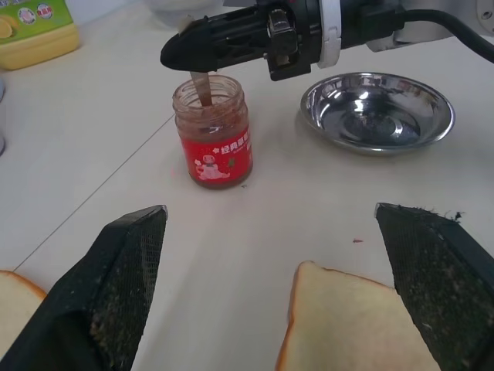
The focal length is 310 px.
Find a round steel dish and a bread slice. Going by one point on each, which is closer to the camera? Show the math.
Round steel dish: at (371, 114), depth ≈ 31.8 cm
Bread slice: at (350, 324), depth ≈ 17.4 cm
Depths: 17.4 < 31.8
Closer to the camera: bread slice
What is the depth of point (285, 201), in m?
0.252
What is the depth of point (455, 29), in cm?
18.2
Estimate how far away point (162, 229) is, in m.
0.097
